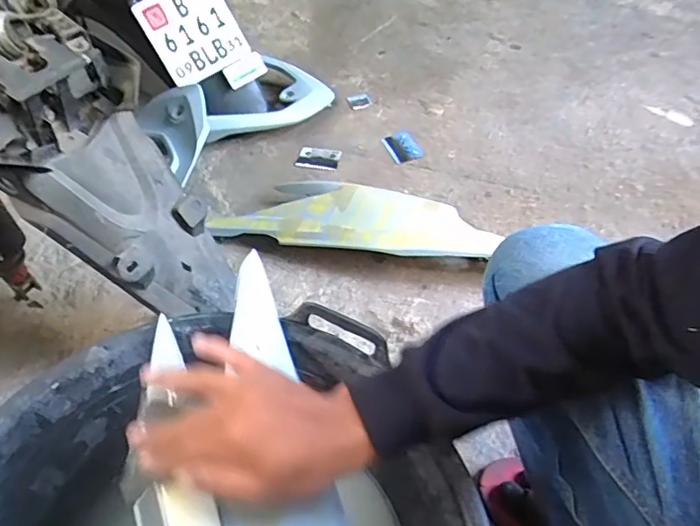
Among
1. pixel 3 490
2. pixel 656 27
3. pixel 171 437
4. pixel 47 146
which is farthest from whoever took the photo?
pixel 656 27

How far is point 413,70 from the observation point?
1.266 m

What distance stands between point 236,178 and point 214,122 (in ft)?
0.405

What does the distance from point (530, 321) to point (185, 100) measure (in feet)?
2.779

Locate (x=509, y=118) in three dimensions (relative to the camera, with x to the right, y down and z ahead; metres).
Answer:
(0.349, -0.316, 1.142)

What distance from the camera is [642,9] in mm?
1468

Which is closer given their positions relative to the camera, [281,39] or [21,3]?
[21,3]

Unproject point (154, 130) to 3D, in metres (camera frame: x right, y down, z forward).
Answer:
(-0.379, -0.257, 1.015)

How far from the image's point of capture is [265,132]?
111.4cm

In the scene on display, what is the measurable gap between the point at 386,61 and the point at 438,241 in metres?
0.615

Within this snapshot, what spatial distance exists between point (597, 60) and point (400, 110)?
537 millimetres

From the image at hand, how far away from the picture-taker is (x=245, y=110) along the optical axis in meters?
1.122

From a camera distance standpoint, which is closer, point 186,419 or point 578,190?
point 186,419

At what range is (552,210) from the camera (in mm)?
986

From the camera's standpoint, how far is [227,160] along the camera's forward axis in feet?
3.531

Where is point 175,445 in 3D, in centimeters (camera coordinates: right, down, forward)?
(-11.8, 12.3, 35.4)

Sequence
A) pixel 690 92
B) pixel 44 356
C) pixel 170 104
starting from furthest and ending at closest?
pixel 690 92 > pixel 170 104 > pixel 44 356

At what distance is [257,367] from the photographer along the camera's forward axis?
380 millimetres

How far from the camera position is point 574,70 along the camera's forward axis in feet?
4.046

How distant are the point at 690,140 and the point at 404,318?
2.507 feet

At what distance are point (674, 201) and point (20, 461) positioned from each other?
1086 mm

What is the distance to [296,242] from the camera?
35.08 inches

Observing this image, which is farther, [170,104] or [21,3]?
[170,104]
